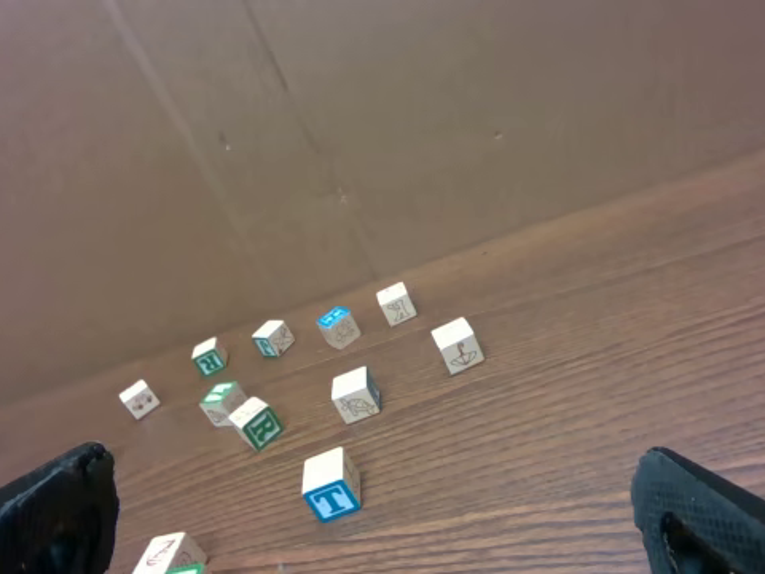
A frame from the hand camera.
Ignoring sideways offset, the pale cube @ (354, 391) is ahead of the fingertips along the gripper's axis by 0.26m.
The forward offset of the white-and-blue cube @ (340, 332) from the gripper's fingertips along the gripper's axis is 0.39m.
In the photo, the pale cube @ (354, 391) is found to the left of the gripper.
